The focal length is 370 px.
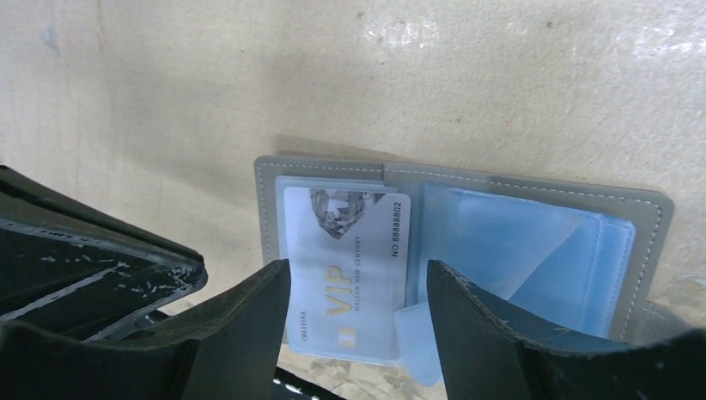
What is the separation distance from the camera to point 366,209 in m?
0.16

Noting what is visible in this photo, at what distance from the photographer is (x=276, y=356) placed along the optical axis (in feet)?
0.40

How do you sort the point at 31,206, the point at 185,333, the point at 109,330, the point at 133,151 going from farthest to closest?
the point at 133,151
the point at 109,330
the point at 31,206
the point at 185,333

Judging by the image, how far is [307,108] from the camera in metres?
0.17

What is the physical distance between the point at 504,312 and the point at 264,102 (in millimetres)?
140

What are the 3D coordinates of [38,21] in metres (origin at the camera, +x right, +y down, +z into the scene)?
(-0.192, -0.108, 0.232)

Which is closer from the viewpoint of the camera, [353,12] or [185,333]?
[185,333]

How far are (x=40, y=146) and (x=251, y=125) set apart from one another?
199 millimetres

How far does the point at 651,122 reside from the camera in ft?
0.38

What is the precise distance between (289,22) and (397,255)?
0.11 metres

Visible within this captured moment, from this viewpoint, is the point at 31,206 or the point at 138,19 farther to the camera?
the point at 138,19

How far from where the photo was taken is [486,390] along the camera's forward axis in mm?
77

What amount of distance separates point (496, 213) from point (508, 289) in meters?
0.03

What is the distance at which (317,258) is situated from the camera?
16.9cm

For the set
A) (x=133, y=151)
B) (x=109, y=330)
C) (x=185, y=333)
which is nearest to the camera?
(x=185, y=333)

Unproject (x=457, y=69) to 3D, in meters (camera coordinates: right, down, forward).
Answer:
(0.038, -0.048, 0.137)

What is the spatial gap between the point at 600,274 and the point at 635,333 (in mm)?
33

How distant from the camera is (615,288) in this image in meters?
0.13

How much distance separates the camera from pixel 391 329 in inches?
6.67

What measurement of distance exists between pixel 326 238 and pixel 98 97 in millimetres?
177

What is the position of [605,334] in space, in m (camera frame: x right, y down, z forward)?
(0.094, 0.050, 0.134)

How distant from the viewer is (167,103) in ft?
0.68

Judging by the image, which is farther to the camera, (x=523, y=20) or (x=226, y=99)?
(x=226, y=99)
